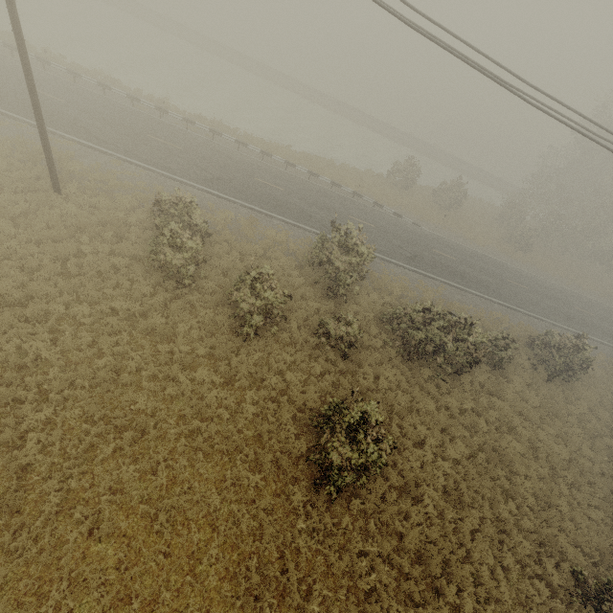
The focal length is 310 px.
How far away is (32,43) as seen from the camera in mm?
25484

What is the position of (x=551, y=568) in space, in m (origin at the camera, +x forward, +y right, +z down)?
(10.54, 8.41, 9.01)

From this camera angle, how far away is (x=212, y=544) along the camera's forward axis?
320 inches

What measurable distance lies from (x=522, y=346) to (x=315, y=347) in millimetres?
14757

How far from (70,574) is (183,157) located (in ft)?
68.6

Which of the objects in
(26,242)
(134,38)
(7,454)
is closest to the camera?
(7,454)

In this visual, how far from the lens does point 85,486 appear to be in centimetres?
798

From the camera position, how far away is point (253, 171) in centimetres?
2247

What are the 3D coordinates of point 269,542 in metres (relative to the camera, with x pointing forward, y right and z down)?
(8.40, -1.01, 6.47)

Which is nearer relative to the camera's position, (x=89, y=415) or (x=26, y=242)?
(x=89, y=415)

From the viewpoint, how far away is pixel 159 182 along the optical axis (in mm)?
17906

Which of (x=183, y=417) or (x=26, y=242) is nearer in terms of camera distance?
(x=183, y=417)

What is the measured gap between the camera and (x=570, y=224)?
108 feet

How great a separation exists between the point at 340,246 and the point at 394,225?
11753 millimetres

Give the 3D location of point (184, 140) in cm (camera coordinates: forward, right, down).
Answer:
(2192, -873, -1189)

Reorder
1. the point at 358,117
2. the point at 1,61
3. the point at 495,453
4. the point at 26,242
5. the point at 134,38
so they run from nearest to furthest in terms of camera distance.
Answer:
the point at 26,242 < the point at 495,453 < the point at 1,61 < the point at 134,38 < the point at 358,117

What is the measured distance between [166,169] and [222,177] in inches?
135

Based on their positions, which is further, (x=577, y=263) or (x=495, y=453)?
(x=577, y=263)

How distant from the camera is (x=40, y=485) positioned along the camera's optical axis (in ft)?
25.3

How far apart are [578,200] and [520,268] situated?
12167mm

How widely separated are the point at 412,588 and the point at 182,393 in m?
9.09

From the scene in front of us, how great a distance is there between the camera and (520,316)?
23.0 meters
